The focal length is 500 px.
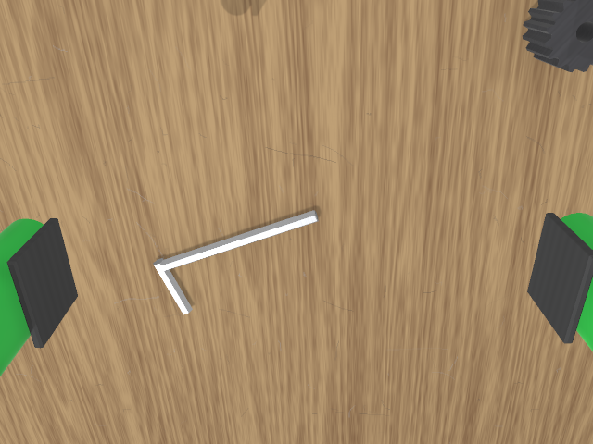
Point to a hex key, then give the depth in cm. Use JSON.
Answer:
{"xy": [221, 248], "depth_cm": 22.1}

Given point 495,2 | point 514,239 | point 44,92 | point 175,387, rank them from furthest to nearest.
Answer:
point 175,387 > point 514,239 > point 44,92 > point 495,2

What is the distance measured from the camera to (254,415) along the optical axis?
27.4cm

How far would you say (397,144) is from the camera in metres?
0.201

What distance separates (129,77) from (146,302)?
0.108 m

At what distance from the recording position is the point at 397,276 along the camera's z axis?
22.9cm

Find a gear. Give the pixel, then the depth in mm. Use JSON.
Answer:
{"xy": [560, 33], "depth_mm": 160}

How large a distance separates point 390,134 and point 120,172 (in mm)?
114

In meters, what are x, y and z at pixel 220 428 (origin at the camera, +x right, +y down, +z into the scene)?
(-0.043, 0.117, 0.280)

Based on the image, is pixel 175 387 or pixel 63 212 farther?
pixel 175 387

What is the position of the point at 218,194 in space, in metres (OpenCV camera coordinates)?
(-0.034, -0.012, 0.214)

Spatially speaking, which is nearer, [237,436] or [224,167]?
[224,167]

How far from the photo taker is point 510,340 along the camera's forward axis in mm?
243

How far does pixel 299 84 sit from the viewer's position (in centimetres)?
19.2

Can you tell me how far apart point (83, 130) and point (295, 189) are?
3.56 inches

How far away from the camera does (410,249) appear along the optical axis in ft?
0.730

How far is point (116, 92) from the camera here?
0.644 ft

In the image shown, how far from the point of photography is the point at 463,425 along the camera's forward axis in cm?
27.1

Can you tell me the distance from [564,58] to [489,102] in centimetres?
3.2
